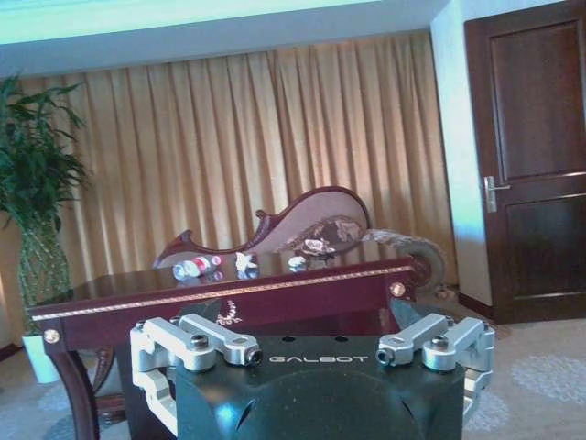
The difference in camera distance, the point at (455, 100) minus the table seen at (230, 293), is 1.5 m.
The difference in camera distance, the point at (27, 372) minus the bottle seen at (194, 266), is 1.5 m.
The difference in camera distance, the point at (299, 123) minus the point at (537, 207), is 0.9 m.
The difference in camera distance, the point at (18, 163) minus the point at (531, 369), is 0.5 m.
The z-distance from the camera to the point at (533, 331) is 2.3 m.
The table seen at (230, 293) and the bottle seen at (194, 266) are 0.2 m apart.
